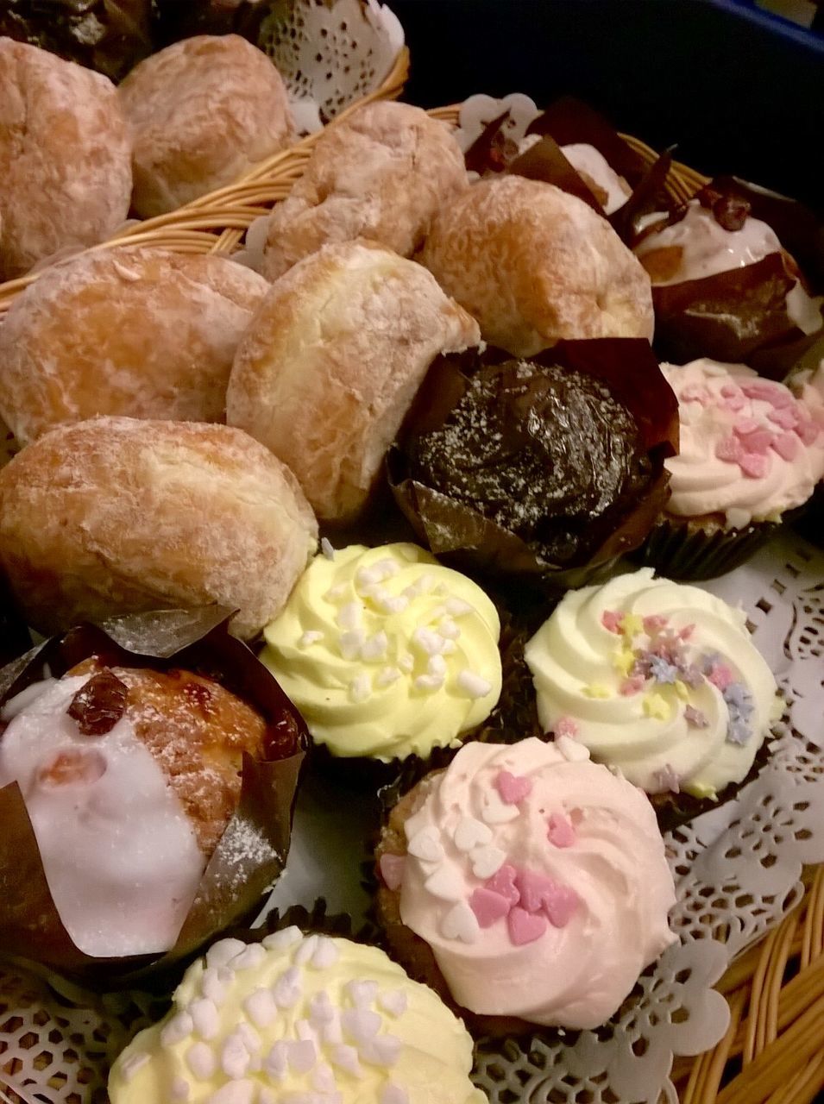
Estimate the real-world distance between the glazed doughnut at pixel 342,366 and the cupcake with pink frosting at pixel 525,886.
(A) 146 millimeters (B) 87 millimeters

A

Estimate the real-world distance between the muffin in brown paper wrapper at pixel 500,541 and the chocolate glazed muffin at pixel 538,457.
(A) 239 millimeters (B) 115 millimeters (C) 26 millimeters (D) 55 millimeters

C

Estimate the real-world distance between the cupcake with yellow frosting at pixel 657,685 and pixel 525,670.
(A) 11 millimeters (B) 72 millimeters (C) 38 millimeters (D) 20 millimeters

C

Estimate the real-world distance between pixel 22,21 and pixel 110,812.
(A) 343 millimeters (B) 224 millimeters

A

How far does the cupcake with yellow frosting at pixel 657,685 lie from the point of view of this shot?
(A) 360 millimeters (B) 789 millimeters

A

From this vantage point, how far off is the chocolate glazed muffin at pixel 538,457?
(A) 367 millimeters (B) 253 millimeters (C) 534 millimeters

A

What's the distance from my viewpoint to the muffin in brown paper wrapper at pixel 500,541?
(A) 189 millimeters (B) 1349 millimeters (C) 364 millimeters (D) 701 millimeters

C

